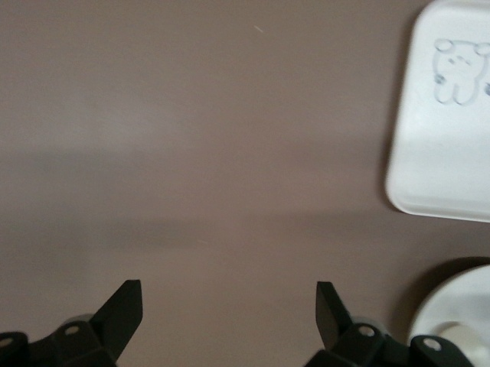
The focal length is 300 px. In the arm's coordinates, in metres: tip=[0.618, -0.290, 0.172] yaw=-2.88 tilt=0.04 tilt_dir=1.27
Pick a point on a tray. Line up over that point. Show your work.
Tray: at (451, 138)
Where the gripper would land: (242, 221)
Error right in the picture ≈ 0.227 m
Error up in the picture ≈ 0.090 m
Picture right, in the arm's axes = (cos(yaw), sin(yaw)) = (cos(-2.88), sin(-2.88)) = (-0.966, -0.259)
Picture up, in the arm's axes = (-sin(yaw), cos(yaw)) = (0.259, -0.966)
Move = error right · picture right + error up · picture up = 0.227 · (-0.966, -0.259) + 0.090 · (0.259, -0.966) = (-0.196, -0.146) m
New position = tip + move = (0.618, -0.290) + (-0.196, -0.146) = (0.422, -0.436) m
Length of the move = √((-0.196)² + (-0.146)²) = 0.244 m
Already lined up (within 0.02 m)? 0.244 ≥ 0.02, so no
